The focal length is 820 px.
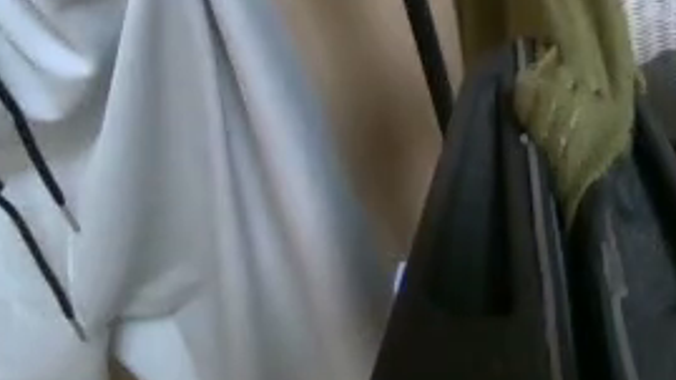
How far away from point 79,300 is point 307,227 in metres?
0.17

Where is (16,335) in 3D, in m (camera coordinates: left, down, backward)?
(0.199, 0.090, -0.580)

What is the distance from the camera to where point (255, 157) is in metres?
0.42

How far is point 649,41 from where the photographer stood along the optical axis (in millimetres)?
1044

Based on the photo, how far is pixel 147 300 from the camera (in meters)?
0.57

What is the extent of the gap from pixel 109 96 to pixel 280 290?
6.02 inches

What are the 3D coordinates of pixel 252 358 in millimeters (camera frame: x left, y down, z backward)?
(53, 109, -579)

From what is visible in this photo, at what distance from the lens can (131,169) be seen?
432mm

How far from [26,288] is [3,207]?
3.39 inches

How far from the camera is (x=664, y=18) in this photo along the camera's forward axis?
103.8 centimetres

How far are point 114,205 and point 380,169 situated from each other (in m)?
0.72

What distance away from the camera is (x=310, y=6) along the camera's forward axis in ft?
3.19

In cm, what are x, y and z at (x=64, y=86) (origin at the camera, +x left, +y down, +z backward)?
(12.5, -5.0, -40.9)

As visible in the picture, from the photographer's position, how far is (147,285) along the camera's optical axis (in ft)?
1.79

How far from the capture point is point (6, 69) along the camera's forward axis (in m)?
0.41

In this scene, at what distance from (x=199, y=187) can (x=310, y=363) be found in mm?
158

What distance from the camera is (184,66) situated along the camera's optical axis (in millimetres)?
380
